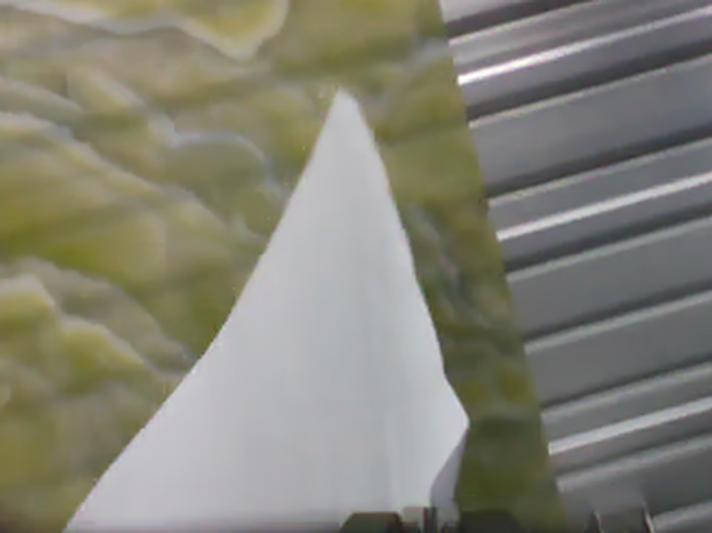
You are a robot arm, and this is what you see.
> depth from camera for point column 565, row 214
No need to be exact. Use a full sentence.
The distance between the lens and point column 565, row 214 is 46 cm.
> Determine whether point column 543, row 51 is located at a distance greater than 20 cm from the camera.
Yes
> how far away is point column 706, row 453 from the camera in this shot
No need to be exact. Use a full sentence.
The camera's distance to point column 706, row 453 comes out to 50 cm.
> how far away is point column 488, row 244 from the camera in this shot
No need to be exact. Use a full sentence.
The z-distance from the camera to point column 488, row 244 is 47 cm.
